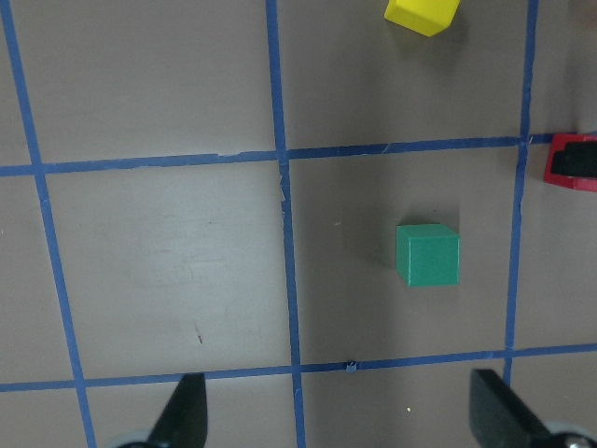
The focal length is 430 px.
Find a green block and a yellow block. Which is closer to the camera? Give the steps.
Green block: pixel (427, 247), depth ≈ 40.7 cm
Yellow block: pixel (427, 18), depth ≈ 36.0 cm
Depths: 36.0 < 40.7
Closer: yellow block
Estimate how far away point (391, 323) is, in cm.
47.8
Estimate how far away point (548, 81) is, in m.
0.422
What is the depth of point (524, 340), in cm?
48.9
